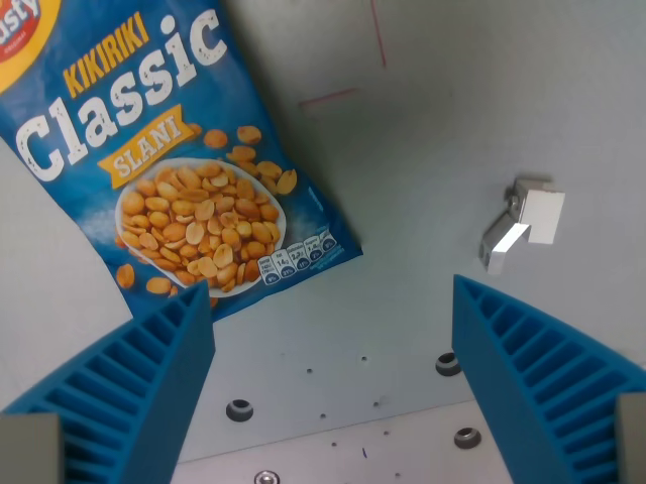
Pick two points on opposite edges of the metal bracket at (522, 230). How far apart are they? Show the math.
Real size ≈ 2.3 cm
Opposite edges: (500, 217), (545, 243)
Size in pixels = √((545 - 500)² + (243 - 217)²) = 52 px
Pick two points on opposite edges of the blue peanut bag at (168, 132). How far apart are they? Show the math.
Real size ≈ 9.8 cm
Opposite edges: (54, 198), (252, 85)
Size in pixels = √((252 - 54)² + (198 - 85)²) = 228 px
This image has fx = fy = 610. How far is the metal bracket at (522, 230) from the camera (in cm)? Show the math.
Distance = focal length · real size / size in pixels = 610 · 2.3 / 52 = 27.0 cm
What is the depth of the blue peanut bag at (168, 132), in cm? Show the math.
Distance = focal length · real size / size in pixels = 610 · 9.8 / 228 = 26.2 cm
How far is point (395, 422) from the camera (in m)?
0.33
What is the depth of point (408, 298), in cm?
29.9
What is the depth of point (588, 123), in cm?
26.3
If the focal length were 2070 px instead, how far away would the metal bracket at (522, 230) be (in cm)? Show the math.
Distance = focal length · real size / size in pixels = 2070 · 2.3 / 52 = 91.6 cm
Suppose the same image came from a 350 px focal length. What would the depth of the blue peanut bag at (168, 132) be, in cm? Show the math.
Distance = focal length · real size / size in pixels = 350 · 9.8 / 228 = 15.0 cm
